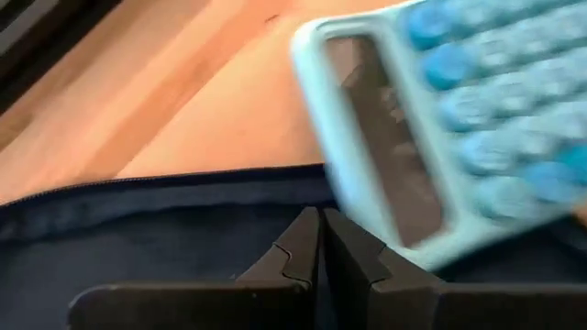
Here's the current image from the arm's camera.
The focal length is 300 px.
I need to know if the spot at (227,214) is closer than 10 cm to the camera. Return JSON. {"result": false}
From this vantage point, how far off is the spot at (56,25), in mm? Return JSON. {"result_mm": 132}
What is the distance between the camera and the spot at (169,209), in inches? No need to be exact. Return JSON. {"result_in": 5}
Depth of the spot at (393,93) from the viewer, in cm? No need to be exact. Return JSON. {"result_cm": 11}
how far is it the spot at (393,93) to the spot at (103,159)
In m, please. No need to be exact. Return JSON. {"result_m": 0.13}
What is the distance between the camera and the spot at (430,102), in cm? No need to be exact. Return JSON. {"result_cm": 11}
